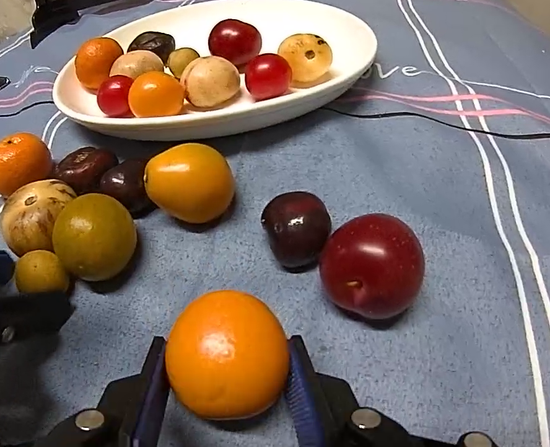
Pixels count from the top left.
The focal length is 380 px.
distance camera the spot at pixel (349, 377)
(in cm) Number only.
12.6
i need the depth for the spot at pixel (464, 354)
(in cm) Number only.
12.7
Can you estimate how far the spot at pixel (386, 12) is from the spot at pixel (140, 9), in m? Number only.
0.352
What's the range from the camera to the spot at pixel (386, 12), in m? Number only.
0.375
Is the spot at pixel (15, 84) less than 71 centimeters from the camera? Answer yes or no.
Yes.
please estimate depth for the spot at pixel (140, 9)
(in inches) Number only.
19.1
